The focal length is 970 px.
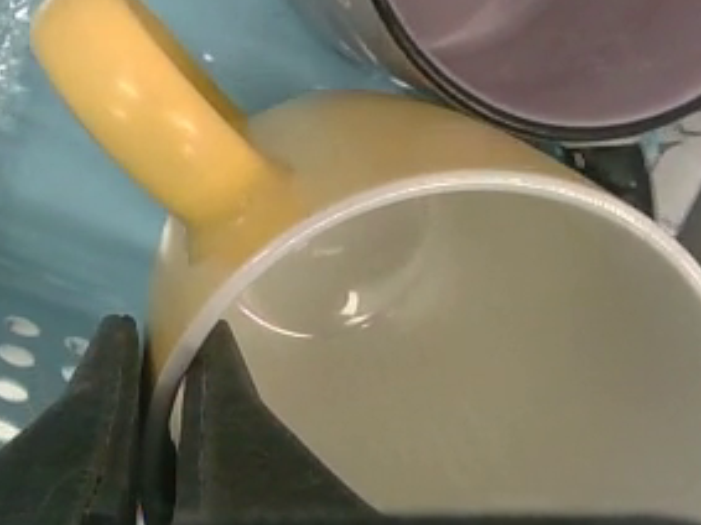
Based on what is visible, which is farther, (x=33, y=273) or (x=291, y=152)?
(x=33, y=273)

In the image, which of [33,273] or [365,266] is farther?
[33,273]

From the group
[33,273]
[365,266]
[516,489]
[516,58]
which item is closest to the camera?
[516,489]

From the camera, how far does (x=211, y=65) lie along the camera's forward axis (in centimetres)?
23.6

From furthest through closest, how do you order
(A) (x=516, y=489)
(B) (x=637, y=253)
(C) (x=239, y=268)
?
(A) (x=516, y=489), (B) (x=637, y=253), (C) (x=239, y=268)

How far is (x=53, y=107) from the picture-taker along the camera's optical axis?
229 mm

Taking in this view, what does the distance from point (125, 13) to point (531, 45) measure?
0.416 feet

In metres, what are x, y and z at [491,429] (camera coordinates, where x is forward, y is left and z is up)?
(0.178, -0.024, -0.029)

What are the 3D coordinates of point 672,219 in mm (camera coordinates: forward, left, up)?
(283, -88, 12)

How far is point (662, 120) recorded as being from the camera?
176mm

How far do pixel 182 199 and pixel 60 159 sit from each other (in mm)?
123

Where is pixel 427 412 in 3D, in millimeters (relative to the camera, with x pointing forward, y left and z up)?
(185, -14, -27)

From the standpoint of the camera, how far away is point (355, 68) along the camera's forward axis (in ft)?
0.807

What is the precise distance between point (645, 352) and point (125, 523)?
0.101m

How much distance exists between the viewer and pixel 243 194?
0.123 metres

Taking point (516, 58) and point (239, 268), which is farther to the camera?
point (516, 58)

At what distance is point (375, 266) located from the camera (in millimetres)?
192

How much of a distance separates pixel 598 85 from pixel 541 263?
0.040m

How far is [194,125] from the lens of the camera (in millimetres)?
118

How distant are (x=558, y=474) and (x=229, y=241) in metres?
0.078

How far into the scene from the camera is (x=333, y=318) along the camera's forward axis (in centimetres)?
19.5

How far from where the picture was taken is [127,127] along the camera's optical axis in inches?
4.55

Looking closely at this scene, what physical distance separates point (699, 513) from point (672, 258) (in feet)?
0.135
